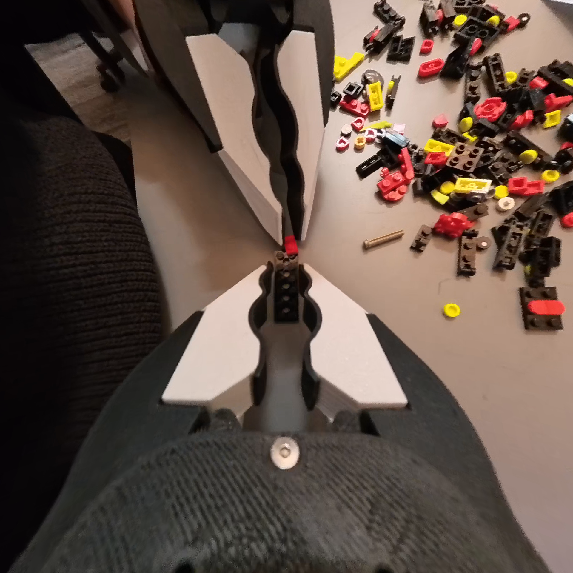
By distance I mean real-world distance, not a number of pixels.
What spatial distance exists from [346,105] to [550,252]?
0.514 feet

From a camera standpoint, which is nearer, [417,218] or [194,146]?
[417,218]

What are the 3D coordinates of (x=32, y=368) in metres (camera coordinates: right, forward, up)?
(-0.115, 0.109, -0.037)

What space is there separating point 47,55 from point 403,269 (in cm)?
208.3

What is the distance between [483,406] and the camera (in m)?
0.133

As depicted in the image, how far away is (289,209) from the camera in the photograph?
0.502ft

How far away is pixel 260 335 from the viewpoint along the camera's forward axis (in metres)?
0.154

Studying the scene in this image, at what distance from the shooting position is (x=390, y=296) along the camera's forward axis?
0.495 ft

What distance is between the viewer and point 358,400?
0.210 feet

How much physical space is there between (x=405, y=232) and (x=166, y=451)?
162 mm

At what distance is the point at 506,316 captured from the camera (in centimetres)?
13.9

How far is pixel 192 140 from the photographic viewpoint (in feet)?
0.640

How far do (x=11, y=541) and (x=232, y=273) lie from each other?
0.515ft

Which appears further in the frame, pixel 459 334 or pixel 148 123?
pixel 148 123

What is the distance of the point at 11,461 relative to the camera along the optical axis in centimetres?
10.1

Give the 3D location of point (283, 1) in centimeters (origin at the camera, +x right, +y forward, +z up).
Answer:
(-0.1, 10.8, 12.9)

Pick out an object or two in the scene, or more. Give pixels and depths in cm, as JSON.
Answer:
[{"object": "black plate", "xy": [286, 291], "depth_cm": 15.7}]

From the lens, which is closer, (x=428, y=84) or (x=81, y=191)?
(x=81, y=191)
